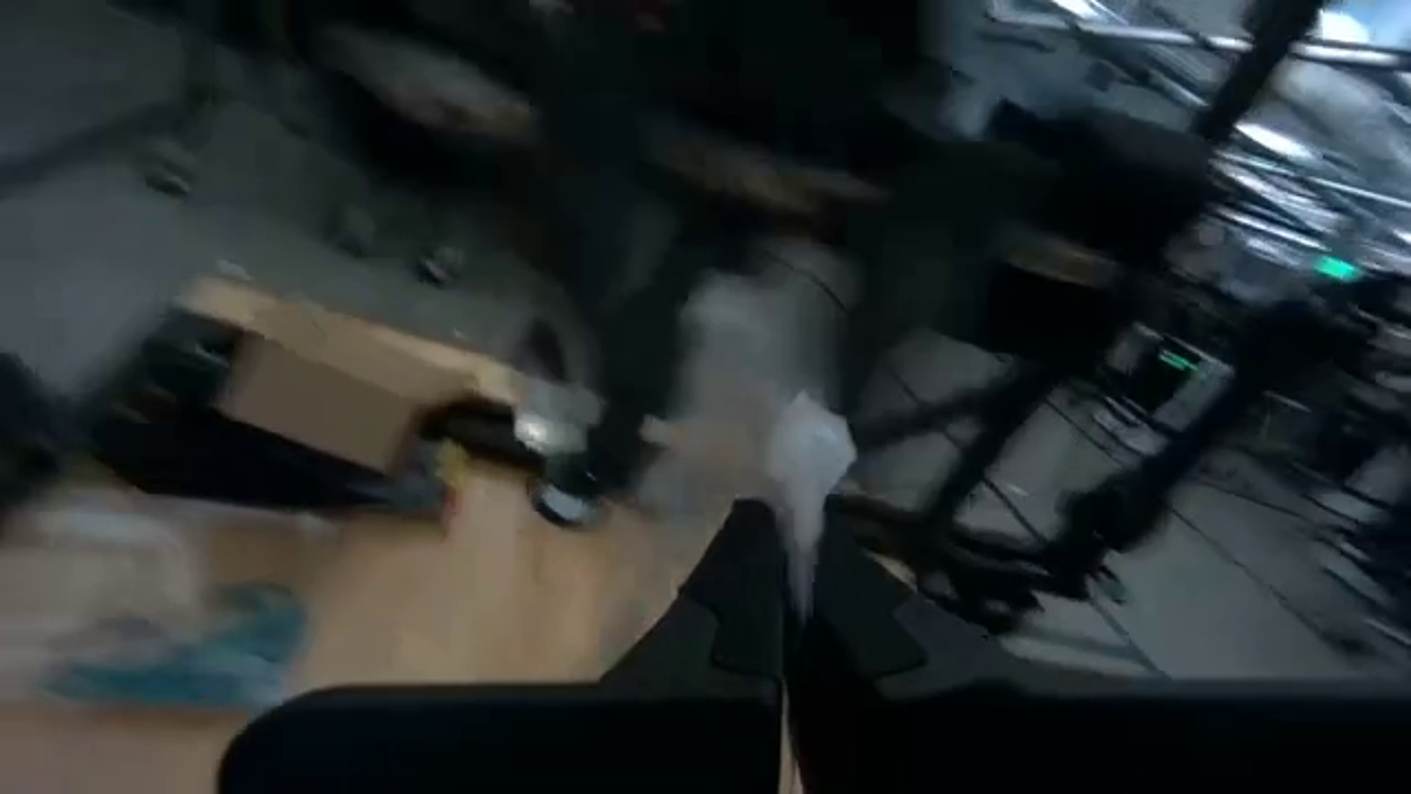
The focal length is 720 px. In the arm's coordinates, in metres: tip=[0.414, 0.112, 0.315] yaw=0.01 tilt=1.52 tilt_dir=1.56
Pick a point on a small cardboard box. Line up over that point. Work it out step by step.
Small cardboard box: at (325, 387)
Going straight down, the gripper lands at: (776, 527)
Error right in the image: about -0.192 m
Error up in the image: about 0.313 m
Image right, in the arm's axes = (cos(yaw), sin(yaw)) = (cos(0.01), sin(0.01)) = (1.000, 0.010)
Image up, in the arm's axes = (-sin(yaw), cos(yaw)) = (-0.010, 1.000)
Move = error right * image right + error up * image up = -0.192 * (1.000, 0.010) + 0.313 * (-0.010, 1.000) = (-0.195, 0.311) m
Target = tip + move = (0.414, 0.112) + (-0.195, 0.311) = (0.219, 0.423) m
Length of the move = sqrt((-0.195)^2 + 0.311^2) = 0.367 m
Lined up to begin with (within 0.02 m)? 0.367 >= 0.02, so no
